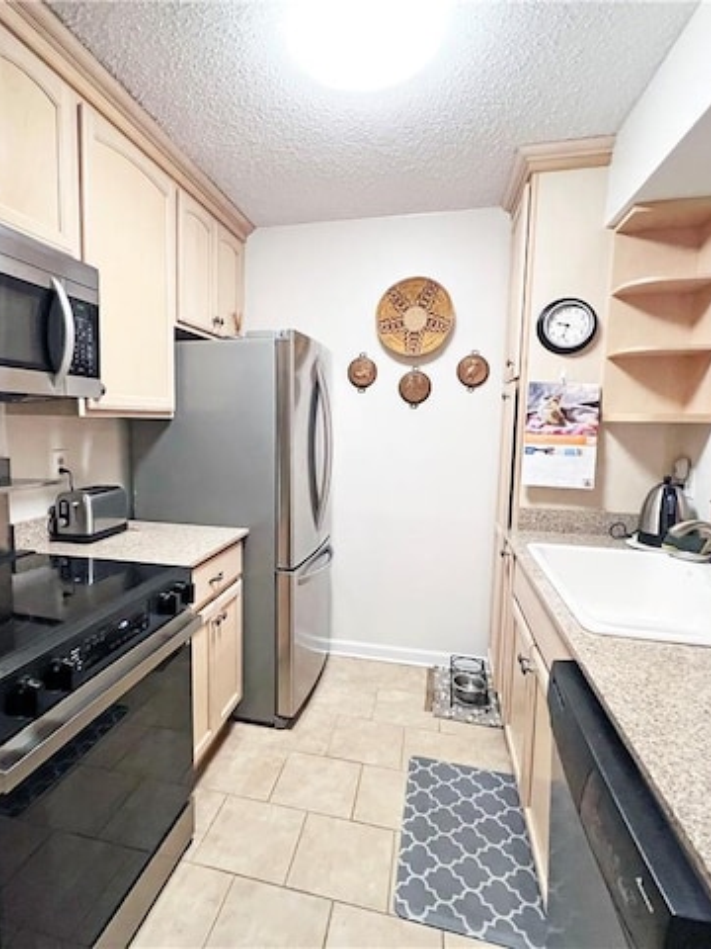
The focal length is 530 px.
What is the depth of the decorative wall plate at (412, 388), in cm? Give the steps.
Edge pixels: (427, 375), (402, 400)
Physical size: about 18.4 cm
Size in pixels = sqrt((427 - 402)^2 + (400 - 375)^2) = 35 px
Distance = focal length * physical size / size in pixels = 530 * 18.4 / 35 = 278.6 cm
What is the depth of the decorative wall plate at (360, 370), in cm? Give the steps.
Edge pixels: (350, 384), (373, 360)
Physical size: about 17.5 cm
Size in pixels = sqrt((373 - 350)^2 + (384 - 360)^2) = 33 px
Distance = focal length * physical size / size in pixels = 530 * 17.5 / 33 = 281.1 cm
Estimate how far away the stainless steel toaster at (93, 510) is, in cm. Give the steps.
Edge pixels: (48, 514), (128, 514)
Physical size: about 28.8 cm
Size in pixels = 128 - 48 = 80 px
Distance = focal length * physical size / size in pixels = 530 * 28.8 / 80 = 190.8 cm
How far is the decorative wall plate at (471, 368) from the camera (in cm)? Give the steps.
Edge pixels: (473, 351), (473, 390)
Physical size: about 19.8 cm
Size in pixels = 390 - 351 = 39 px
Distance = focal length * physical size / size in pixels = 530 * 19.8 / 39 = 269.1 cm
